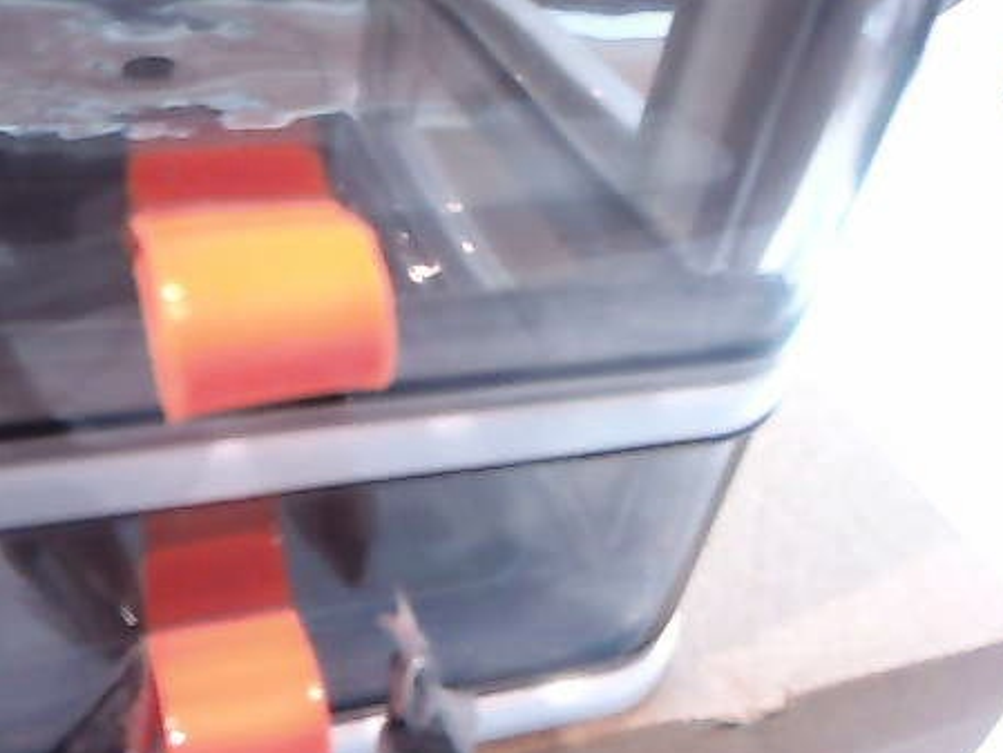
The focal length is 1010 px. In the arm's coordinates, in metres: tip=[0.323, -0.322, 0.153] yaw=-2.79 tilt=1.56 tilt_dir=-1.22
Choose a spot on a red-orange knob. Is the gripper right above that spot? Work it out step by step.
Red-orange knob: at (231, 698)
Going straight down, the gripper lands at: (272, 692)
Error right in the picture ≈ -0.004 m
Error up in the picture ≈ 0.001 m
Picture right, in the arm's axes = (cos(yaw), sin(yaw)) = (cos(-2.79), sin(-2.79)) = (-0.939, -0.344)
Picture up, in the arm's axes = (-sin(yaw), cos(yaw)) = (0.344, -0.939)
Move = error right * picture right + error up * picture up = -0.004 * (-0.939, -0.344) + 0.001 * (0.344, -0.939) = (0.004, 0.000) m
Target = tip + move = (0.323, -0.322) + (0.004, 0.000) = (0.327, -0.322) m
Distance to move = sqrt(0.004^2 + 0.000^2) = 0.004 m
Lined up (within 0.02 m)? 0.004 < 0.02, so yes
